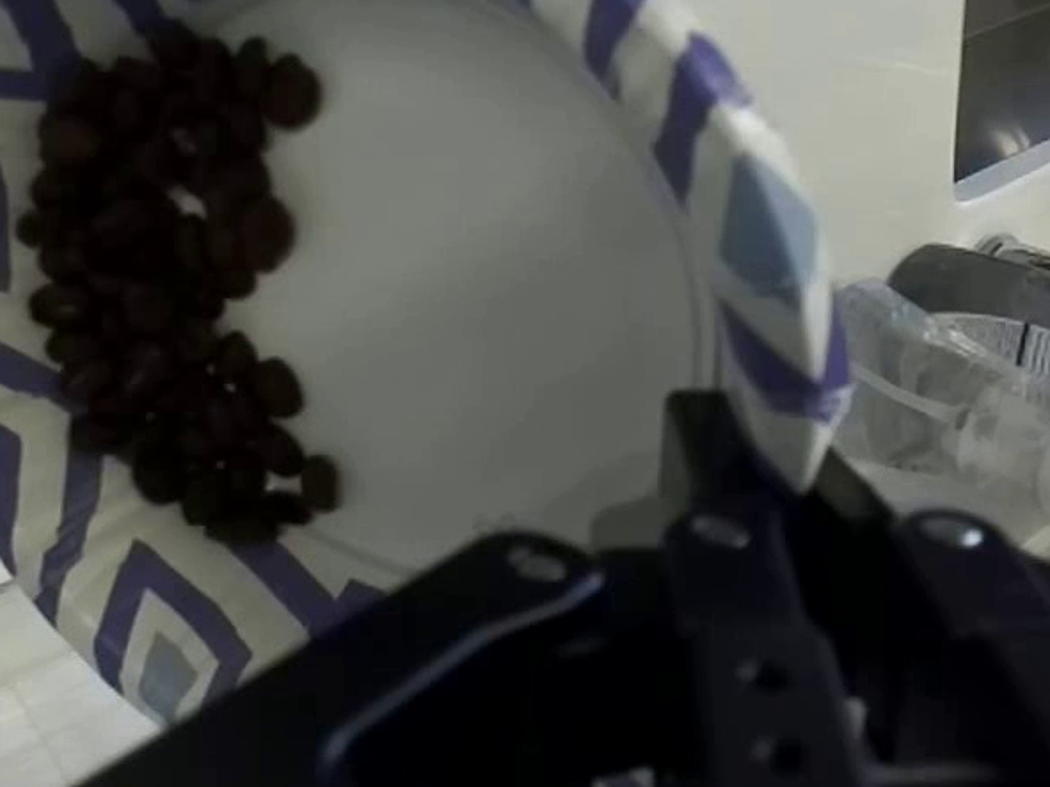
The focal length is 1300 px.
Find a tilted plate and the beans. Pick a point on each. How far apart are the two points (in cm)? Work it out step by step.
Tilted plate: pixel (469, 233), depth ≈ 18.9 cm
Beans: pixel (148, 281), depth ≈ 20.2 cm
Difference across the image ≈ 5.1 cm
Depth difference = 20.2 − 18.9 = 1.3 cm
Straight-line distance = √(difference across the image² + depth difference²) = √(5.1² + 1.3²) = 5.3 cm
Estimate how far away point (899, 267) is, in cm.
58.0
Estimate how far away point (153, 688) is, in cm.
19.4
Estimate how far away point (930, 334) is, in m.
0.543
